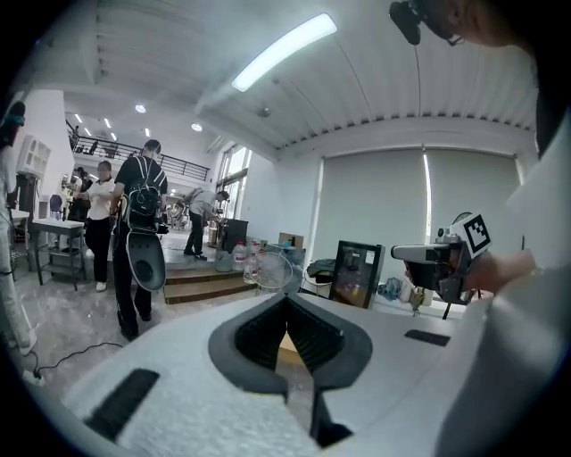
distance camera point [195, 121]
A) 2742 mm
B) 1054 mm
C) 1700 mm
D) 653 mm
C) 1700 mm
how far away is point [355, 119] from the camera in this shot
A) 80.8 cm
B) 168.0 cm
B) 168.0 cm
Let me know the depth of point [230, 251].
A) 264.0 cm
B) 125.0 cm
A) 264.0 cm
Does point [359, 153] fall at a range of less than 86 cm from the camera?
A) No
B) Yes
A) No
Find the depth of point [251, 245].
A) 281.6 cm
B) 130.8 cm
A) 281.6 cm
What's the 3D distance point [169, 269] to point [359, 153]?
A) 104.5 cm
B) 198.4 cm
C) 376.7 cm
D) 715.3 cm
C) 376.7 cm
